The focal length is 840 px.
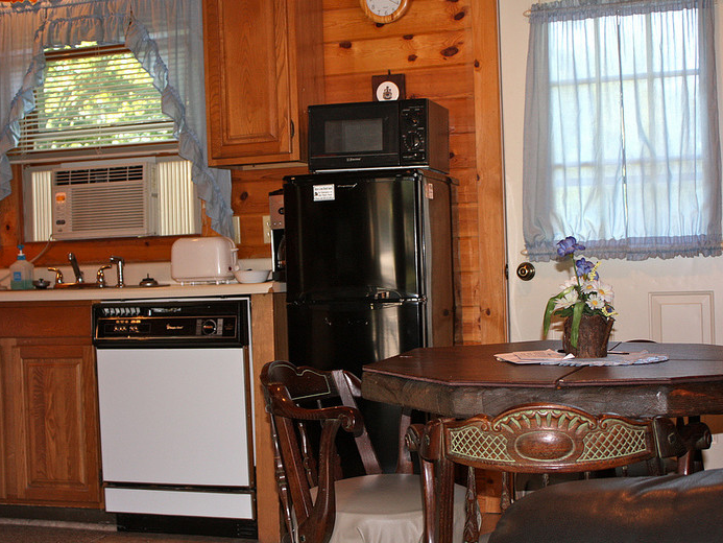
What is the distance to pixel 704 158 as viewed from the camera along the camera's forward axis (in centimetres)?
318

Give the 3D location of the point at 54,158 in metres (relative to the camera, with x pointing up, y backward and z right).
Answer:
(0.57, -4.20, -1.53)

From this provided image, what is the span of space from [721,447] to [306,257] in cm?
177

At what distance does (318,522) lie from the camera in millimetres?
1905

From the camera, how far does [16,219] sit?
13.9 ft

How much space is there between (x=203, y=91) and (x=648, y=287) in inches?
84.3

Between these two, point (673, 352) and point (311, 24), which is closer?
point (673, 352)

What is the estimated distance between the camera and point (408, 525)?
1.93m

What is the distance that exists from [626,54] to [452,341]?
133cm

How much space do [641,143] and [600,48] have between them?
414 millimetres

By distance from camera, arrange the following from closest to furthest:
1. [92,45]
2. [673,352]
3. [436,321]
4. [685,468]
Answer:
[685,468] → [673,352] → [436,321] → [92,45]

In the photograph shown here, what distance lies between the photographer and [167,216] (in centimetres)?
407

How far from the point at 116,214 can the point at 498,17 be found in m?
2.03

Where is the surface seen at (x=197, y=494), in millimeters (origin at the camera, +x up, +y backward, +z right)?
(-874, -3290, -643)

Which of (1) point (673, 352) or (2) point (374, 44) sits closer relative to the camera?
(1) point (673, 352)

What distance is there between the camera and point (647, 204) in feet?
10.6

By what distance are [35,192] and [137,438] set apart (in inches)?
61.9

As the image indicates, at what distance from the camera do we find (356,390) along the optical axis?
2395 mm

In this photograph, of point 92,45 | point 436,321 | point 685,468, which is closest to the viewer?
point 685,468

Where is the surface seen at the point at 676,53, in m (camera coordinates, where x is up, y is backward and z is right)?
(0.84, -3.22, 1.22)

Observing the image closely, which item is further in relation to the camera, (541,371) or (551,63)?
(551,63)

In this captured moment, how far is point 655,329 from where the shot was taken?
3290mm

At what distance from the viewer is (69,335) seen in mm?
3518
